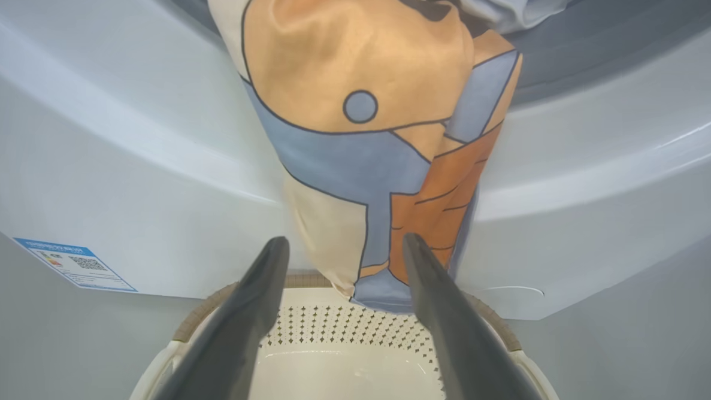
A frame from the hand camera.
From where the picture was taken, the point at (x=143, y=33) is about 124mm away.
The point at (x=54, y=185) appears at a camera distance of 181mm.
Seen from the camera, the point at (x=248, y=165) lies at a depth of 187mm.
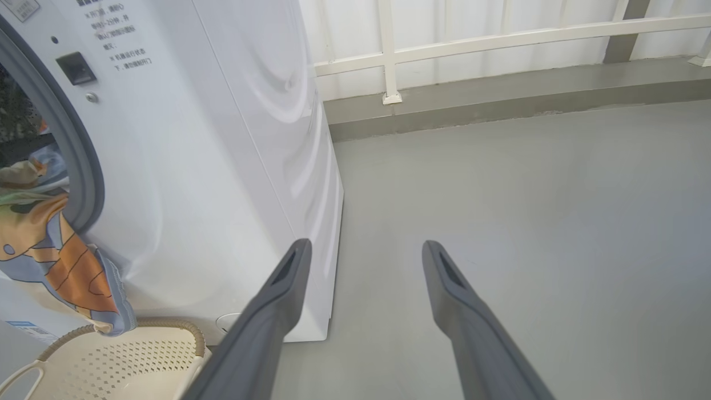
From where the picture was taken, the point at (x=192, y=331) is about 361mm away.
The point at (x=118, y=251) appears at a camera distance of 323mm.
Seen from the camera, the point at (x=341, y=72) lies at a depth of 878mm.
